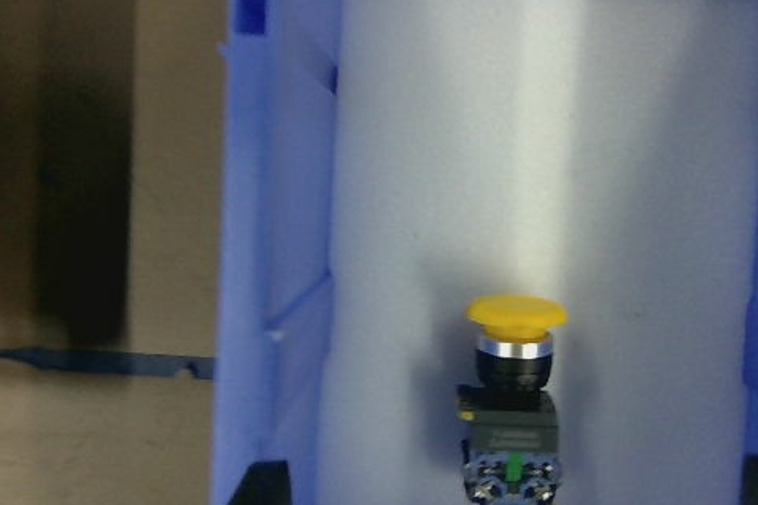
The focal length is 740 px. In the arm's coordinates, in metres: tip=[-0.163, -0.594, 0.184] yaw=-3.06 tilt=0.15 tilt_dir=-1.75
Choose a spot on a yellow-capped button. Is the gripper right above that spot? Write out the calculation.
Yellow-capped button: pixel (509, 316)
Going straight down, the gripper lands at: (478, 371)
Error right in the picture: about 0.013 m
Error up in the picture: about 0.020 m
Picture right, in the arm's axes = (cos(yaw), sin(yaw)) = (cos(-3.06), sin(-3.06)) = (-0.997, -0.082)
Picture up, in the arm's axes = (-sin(yaw), cos(yaw)) = (0.082, -0.997)
Move = error right * picture right + error up * picture up = 0.013 * (-0.997, -0.082) + 0.020 * (0.082, -0.997) = (-0.011, -0.021) m
Goal = tip + move = (-0.163, -0.594) + (-0.011, -0.021) = (-0.174, -0.615) m
Distance to move = sqrt((-0.011)^2 + (-0.021)^2) = 0.024 m
Lined up (within 0.02 m)? 0.024 >= 0.02, so no
